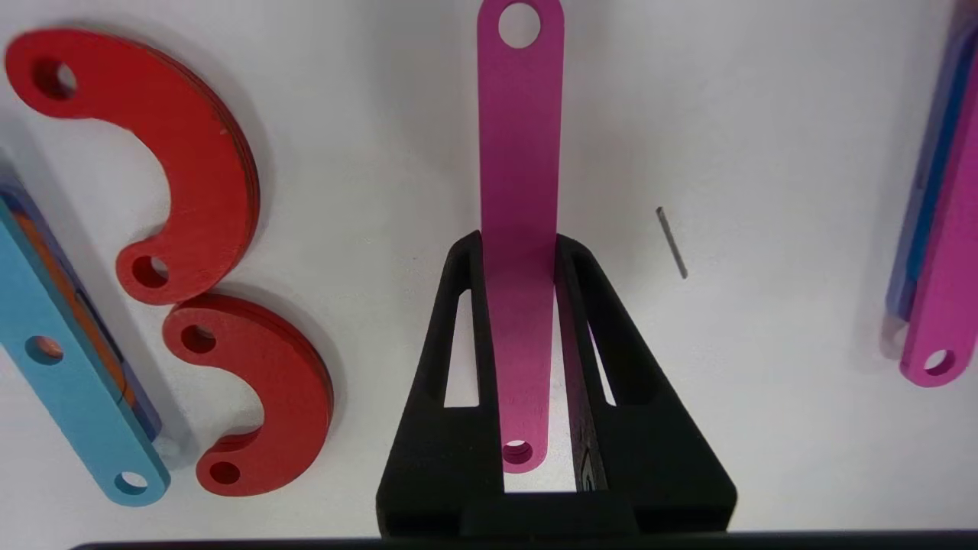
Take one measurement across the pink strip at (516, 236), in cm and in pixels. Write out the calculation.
Physical span ~ 1.8 cm
Endpoints: (480, 236), (557, 236)
Span in pixels = 557 - 480 = 77 px
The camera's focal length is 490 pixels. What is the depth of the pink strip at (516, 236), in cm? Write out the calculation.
Depth = focal length * physical span / span in pixels = 490 * 1.8 / 77 = 11.5 cm
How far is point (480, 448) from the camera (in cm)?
7.4
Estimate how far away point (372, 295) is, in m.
0.149
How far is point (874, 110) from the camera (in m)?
0.135
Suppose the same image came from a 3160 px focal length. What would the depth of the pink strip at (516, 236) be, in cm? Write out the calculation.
Depth = focal length * physical span / span in pixels = 3160 * 1.8 / 77 = 73.9 cm
